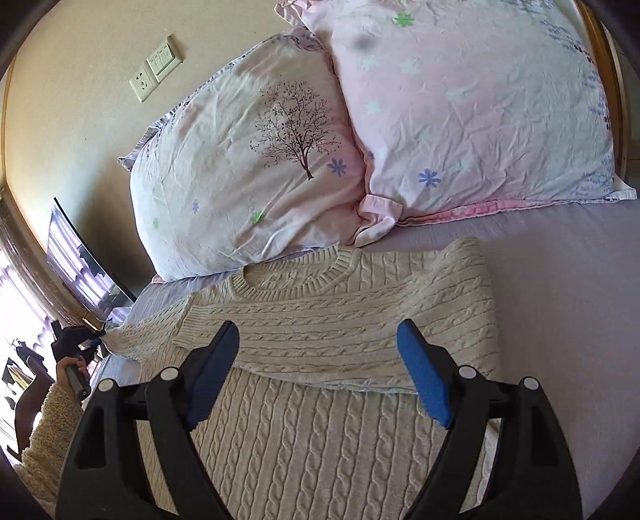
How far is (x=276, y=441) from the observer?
172mm

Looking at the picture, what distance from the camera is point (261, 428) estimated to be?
0.610ft

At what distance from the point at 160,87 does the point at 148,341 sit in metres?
0.563

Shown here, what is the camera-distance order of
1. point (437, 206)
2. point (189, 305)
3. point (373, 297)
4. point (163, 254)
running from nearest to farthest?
1. point (373, 297)
2. point (437, 206)
3. point (189, 305)
4. point (163, 254)

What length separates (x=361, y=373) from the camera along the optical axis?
19.5 cm

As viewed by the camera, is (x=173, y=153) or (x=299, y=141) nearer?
(x=299, y=141)

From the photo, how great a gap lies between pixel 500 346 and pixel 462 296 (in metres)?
0.058

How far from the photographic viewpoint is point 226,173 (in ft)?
1.066

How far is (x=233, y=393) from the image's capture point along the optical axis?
228 mm

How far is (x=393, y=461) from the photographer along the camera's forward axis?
0.127 metres

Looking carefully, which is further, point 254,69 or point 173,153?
point 173,153

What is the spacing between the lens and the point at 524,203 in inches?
9.28

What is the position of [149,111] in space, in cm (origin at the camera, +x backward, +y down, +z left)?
(-41.6, -37.7, 42.6)

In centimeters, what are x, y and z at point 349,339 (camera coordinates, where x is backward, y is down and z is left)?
(-22.6, 7.4, -2.9)

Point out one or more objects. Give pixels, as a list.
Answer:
- lilac bed sheet (560, 300)
- cream cable-knit sweater (339, 320)

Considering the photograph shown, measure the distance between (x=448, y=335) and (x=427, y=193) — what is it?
17.4 centimetres

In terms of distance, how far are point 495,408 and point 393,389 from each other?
127mm

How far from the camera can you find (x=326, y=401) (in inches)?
7.35
